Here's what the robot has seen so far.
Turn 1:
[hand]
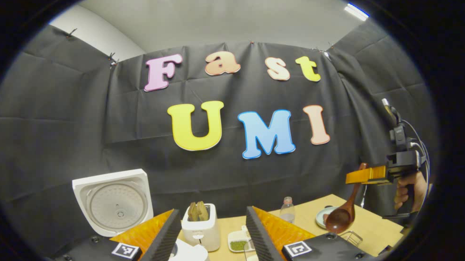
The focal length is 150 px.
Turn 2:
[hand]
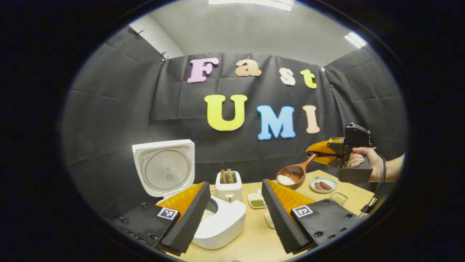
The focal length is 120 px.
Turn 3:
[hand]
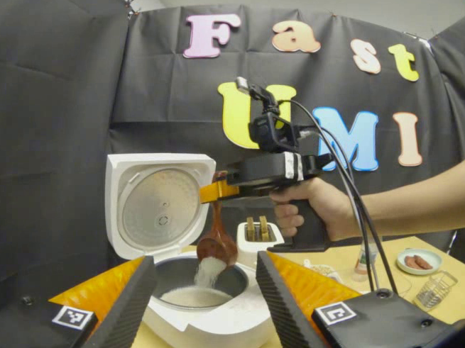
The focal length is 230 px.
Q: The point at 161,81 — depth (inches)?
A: 37.4
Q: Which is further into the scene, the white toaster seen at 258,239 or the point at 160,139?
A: point at 160,139
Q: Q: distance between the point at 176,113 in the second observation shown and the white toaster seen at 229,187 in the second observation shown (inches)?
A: 30.2
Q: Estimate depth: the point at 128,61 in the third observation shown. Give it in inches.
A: 36.8
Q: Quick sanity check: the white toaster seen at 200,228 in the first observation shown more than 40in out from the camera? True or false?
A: false
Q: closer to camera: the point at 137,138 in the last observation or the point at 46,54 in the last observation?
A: point at 46,54 in the last observation
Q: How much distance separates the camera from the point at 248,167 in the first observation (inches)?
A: 35.3
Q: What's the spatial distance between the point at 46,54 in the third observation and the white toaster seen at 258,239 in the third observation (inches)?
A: 41.4
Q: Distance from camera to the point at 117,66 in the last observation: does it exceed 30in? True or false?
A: true
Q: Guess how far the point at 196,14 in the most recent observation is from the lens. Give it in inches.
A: 36.6
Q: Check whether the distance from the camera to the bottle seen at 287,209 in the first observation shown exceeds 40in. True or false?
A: false
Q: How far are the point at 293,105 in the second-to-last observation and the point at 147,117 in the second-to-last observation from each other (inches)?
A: 52.9
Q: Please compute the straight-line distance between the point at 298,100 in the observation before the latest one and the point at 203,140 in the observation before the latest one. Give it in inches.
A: 39.0
